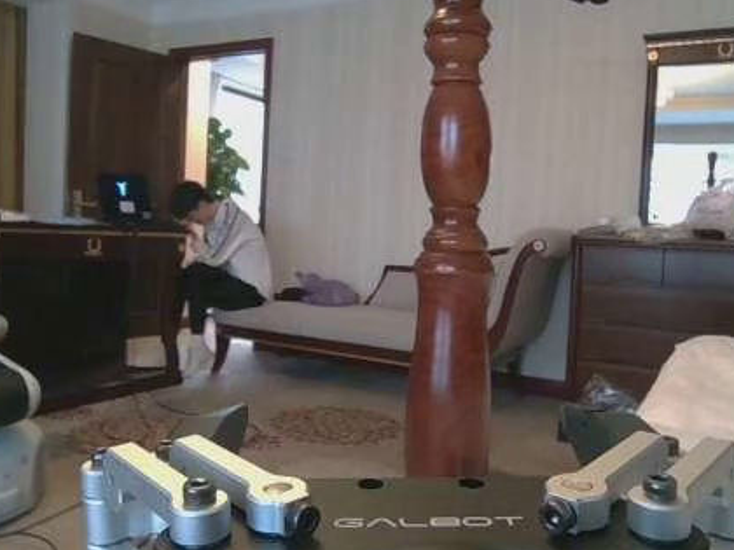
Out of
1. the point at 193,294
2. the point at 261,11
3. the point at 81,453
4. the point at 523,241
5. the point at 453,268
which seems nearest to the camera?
the point at 453,268

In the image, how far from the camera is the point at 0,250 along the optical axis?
259.0 cm

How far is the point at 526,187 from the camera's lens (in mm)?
3702

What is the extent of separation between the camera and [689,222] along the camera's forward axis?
3.047m

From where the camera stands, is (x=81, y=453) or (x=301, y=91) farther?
(x=301, y=91)

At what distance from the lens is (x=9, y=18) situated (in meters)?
4.539

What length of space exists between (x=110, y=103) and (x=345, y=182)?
5.339 ft

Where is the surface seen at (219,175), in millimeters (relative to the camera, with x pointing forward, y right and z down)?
(5141, -1104, -747)

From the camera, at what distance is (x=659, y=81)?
333.6 cm

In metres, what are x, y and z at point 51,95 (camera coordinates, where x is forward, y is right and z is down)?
(4.388, -2.028, -1.159)

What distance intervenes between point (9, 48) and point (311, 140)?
2.172m

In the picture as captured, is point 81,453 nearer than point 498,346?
Yes

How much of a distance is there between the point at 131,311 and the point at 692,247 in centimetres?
267.9

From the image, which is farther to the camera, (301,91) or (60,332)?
(301,91)

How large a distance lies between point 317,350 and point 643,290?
159.1 centimetres

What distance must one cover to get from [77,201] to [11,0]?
1435 millimetres

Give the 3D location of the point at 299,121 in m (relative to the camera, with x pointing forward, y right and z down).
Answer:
(4.381, -0.429, -0.984)

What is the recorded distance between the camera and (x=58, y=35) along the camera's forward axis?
4.327m

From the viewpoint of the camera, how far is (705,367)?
1.308m

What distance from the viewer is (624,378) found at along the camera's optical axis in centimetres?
305.3

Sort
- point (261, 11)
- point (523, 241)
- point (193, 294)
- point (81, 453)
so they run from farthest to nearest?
point (261, 11), point (193, 294), point (523, 241), point (81, 453)

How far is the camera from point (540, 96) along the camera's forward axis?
3.655 m

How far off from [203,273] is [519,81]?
1.986 m
